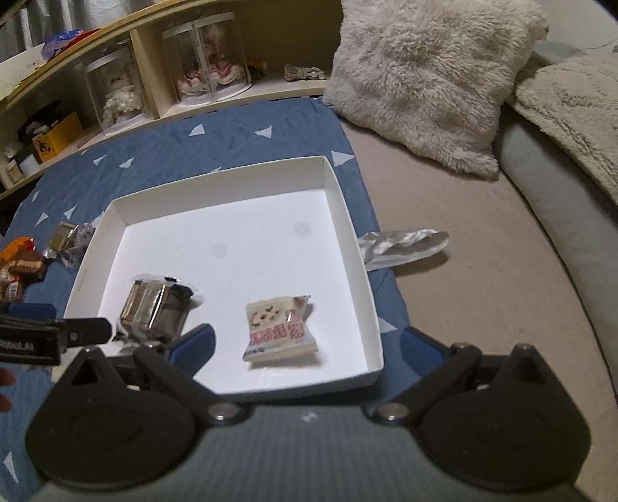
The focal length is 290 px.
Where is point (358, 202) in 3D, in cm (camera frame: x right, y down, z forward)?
(6.4, -7.7, 36.0)

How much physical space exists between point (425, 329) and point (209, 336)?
0.225 m

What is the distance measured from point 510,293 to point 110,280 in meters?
0.509

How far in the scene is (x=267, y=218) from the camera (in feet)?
1.172

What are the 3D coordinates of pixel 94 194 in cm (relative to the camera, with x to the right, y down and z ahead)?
(-40.6, -12.8, 42.2)

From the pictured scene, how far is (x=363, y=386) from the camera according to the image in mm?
212

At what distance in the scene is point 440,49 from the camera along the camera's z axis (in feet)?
1.008

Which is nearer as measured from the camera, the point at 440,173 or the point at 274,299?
the point at 274,299

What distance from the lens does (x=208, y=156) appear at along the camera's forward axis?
17.72 inches

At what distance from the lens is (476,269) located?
0.310 metres

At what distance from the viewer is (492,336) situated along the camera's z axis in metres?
0.257

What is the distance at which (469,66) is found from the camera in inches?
11.83

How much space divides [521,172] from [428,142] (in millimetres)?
169

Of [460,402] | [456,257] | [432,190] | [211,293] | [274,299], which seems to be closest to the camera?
[460,402]

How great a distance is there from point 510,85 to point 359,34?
26.2 cm

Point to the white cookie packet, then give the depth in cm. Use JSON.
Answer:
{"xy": [279, 327], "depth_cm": 23.8}

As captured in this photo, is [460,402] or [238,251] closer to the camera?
[460,402]

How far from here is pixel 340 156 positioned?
417 mm
